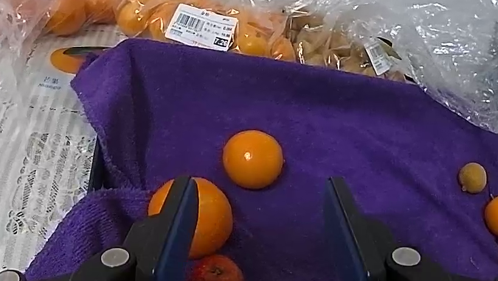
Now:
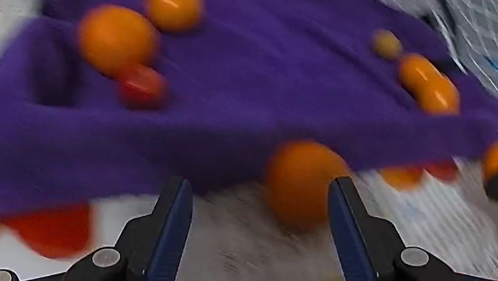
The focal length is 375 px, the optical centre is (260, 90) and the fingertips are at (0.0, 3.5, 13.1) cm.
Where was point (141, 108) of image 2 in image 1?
out of view
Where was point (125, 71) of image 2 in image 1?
[197, 260]
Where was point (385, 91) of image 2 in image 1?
[470, 238]
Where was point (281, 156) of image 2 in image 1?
out of view
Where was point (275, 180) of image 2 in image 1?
out of view
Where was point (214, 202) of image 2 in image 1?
out of view
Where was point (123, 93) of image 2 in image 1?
out of view
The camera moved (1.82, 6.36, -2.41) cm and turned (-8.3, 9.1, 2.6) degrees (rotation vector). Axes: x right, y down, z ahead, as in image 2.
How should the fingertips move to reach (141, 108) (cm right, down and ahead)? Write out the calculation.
In image 1: out of view, so can't triangulate
Depth by eye ≈ 17.6 cm
Right of the camera ≈ -5.8 cm
Down from the camera ≈ 0.8 cm
From the fingertips = (right, down, depth) - fingertips = (-5.8, 0.8, 17.6) - (0.0, 3.5, 13.1) = (-5.8, -2.7, 4.5) cm
Between the fingers? no
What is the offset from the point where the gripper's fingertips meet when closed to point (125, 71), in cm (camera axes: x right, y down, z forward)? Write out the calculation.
In image 1: (197, 260)
Lens distortion: too large to triangulate
Depth by eye ≈ 18.1 cm
Right of the camera ≈ -6.8 cm
Down from the camera ≈ -1.0 cm
From the fingertips = (right, down, depth) - fingertips = (-6.8, -1.0, 18.1) - (0.0, 3.5, 13.1) = (-6.8, -4.5, 5.0) cm
Between the fingers? no
